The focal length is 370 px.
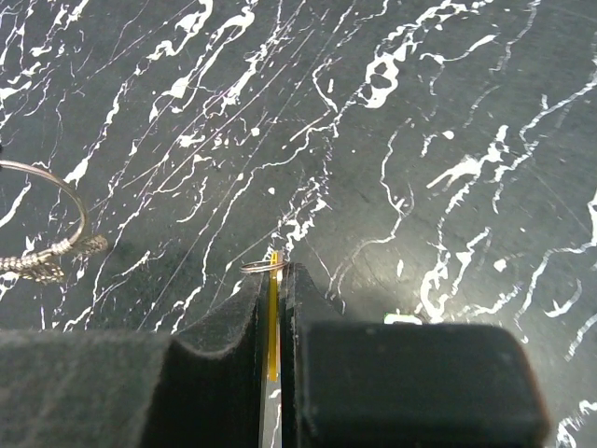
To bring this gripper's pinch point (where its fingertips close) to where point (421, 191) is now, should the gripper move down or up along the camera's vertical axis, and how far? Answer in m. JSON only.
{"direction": "up", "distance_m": 0.040}

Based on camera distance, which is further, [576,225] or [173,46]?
[173,46]

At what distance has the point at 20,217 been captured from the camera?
0.30 metres

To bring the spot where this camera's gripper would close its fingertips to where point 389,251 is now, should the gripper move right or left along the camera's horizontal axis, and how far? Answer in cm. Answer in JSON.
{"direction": "right", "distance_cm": 6.6}

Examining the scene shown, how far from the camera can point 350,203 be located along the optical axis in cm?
24.8

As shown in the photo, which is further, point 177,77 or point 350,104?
point 177,77

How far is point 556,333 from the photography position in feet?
0.68

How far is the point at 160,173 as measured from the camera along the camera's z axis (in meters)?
0.28

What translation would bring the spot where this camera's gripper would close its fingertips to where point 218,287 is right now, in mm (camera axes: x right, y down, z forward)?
(-48, 25, 105)

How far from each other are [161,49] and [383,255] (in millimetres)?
249

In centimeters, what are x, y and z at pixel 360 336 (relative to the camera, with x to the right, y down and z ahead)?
(0.6, 1.0, 3.4)

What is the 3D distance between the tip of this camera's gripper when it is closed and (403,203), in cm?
12.3

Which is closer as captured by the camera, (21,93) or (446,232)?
(446,232)

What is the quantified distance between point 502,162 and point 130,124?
279 millimetres

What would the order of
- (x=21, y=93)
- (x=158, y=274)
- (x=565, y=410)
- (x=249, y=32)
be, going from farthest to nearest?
(x=21, y=93) > (x=249, y=32) > (x=158, y=274) > (x=565, y=410)

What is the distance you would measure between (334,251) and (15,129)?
12.01 inches

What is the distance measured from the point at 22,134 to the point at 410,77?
329 millimetres

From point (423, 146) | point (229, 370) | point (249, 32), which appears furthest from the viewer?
point (249, 32)

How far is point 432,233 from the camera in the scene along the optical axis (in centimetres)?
23.3

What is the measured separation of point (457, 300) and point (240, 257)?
14.3 centimetres

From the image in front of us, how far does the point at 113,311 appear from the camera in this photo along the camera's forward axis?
268 mm

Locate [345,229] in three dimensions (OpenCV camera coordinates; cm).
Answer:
(3.1, 0.1, 24.5)

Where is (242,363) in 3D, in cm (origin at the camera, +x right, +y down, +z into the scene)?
(-0.9, 2.2, 6.0)

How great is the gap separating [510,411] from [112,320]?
287mm

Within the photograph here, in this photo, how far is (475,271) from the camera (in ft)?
0.73

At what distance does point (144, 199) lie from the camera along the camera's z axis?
0.923 ft

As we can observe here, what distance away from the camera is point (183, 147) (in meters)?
0.28
